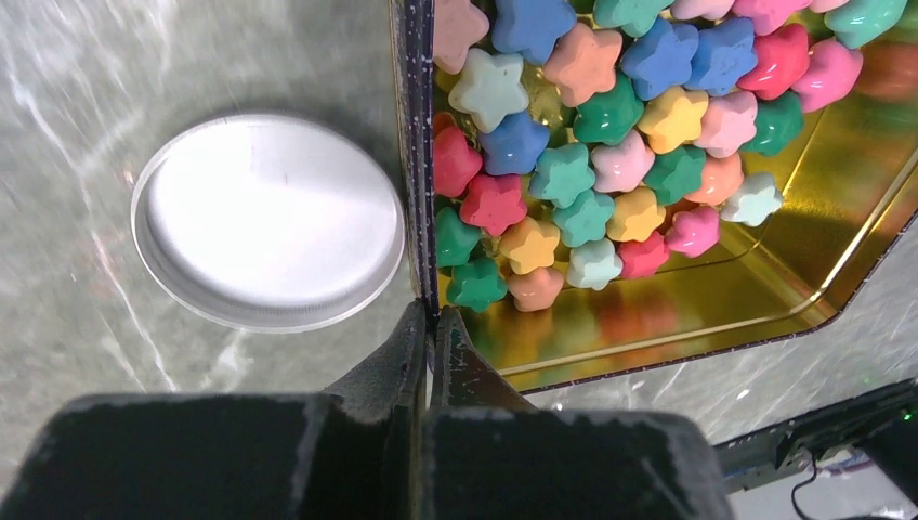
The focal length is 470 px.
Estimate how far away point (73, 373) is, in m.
0.18
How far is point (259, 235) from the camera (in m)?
0.16
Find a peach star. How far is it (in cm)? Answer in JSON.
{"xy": [578, 69], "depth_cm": 13.5}
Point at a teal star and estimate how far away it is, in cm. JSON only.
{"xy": [565, 178], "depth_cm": 15.9}
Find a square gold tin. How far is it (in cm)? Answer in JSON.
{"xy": [770, 286], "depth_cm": 22.1}
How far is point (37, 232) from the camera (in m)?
0.15
